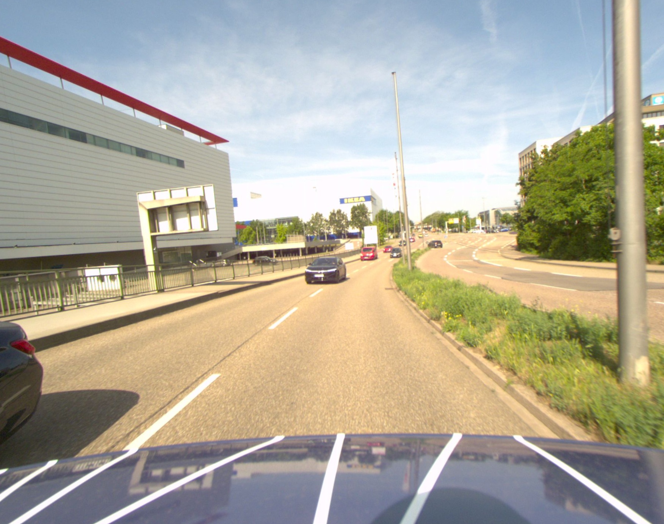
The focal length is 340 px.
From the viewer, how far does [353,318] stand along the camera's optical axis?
933 cm

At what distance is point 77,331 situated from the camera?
7374 mm

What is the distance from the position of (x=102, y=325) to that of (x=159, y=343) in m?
1.92

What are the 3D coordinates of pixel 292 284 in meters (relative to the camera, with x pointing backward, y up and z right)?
(-20.86, -1.34, -2.35)

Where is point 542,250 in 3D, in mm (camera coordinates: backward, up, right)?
(-43013, 1403, 26858)

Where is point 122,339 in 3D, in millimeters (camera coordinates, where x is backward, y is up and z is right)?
(-7531, -1672, -4483)

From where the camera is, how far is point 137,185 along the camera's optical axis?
59594mm

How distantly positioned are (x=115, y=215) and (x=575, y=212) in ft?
198

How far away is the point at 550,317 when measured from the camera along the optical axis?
23.5 feet

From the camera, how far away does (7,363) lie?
8.81 feet

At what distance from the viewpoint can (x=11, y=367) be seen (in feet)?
8.83

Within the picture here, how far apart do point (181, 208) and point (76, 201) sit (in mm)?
44880

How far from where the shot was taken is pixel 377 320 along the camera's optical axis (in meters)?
9.10

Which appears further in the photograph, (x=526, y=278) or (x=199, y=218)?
(x=526, y=278)

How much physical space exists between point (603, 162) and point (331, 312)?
27.8m

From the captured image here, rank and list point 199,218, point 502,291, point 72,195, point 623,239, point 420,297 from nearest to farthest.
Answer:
point 623,239 < point 420,297 < point 502,291 < point 199,218 < point 72,195

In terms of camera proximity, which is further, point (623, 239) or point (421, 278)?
point (421, 278)

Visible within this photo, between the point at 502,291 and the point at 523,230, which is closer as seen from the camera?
the point at 502,291

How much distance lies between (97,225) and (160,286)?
46.2 m

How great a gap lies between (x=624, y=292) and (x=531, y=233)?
49010mm

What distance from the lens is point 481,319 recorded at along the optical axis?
20.6ft

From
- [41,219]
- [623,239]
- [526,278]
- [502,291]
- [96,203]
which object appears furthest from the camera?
[96,203]

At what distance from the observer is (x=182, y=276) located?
660 inches
